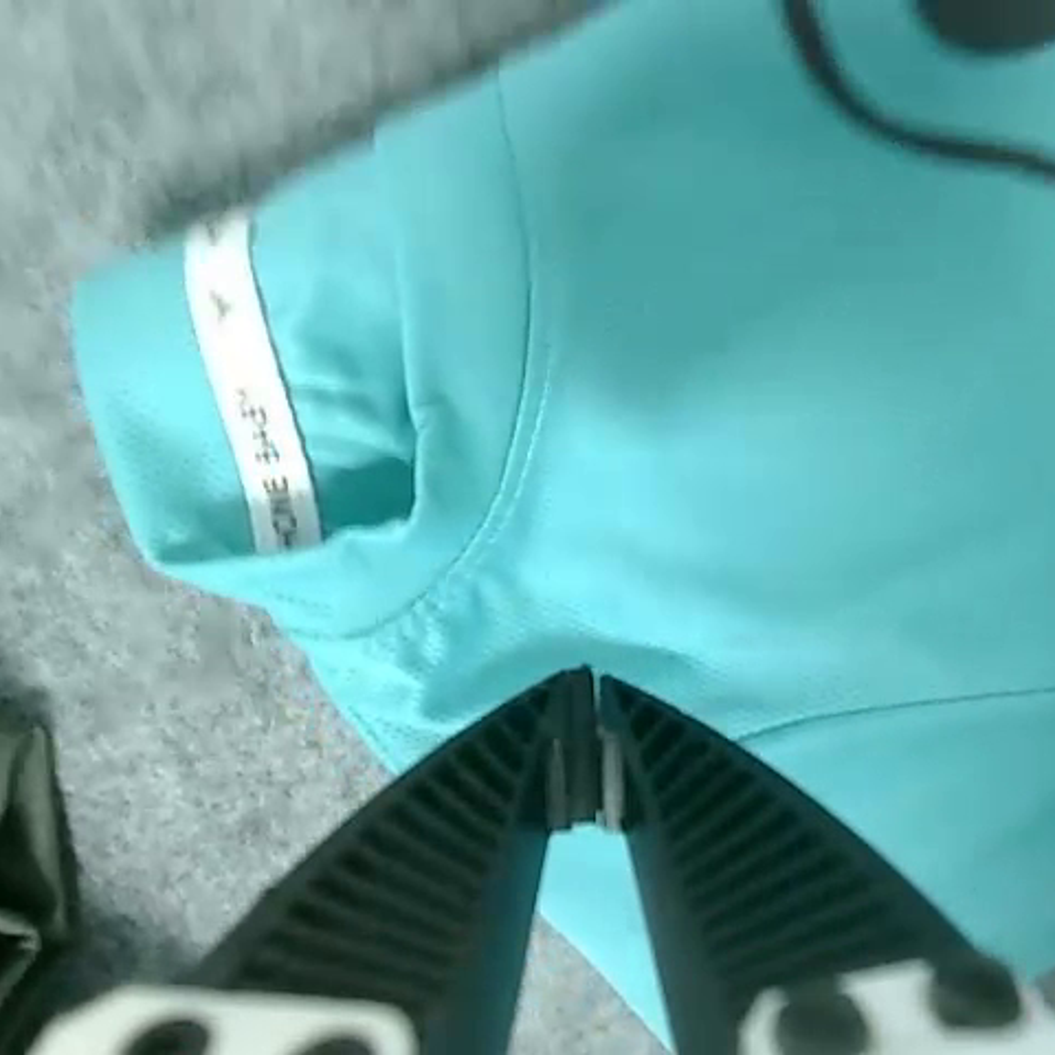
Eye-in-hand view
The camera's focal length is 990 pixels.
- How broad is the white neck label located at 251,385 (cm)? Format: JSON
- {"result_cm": 1.1}
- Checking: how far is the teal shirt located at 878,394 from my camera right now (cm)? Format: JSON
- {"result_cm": 15.7}
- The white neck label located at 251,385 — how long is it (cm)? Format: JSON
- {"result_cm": 5.1}
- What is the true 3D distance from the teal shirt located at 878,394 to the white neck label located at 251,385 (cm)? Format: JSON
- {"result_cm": 9.8}
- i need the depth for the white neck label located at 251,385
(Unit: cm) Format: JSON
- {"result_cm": 15.5}
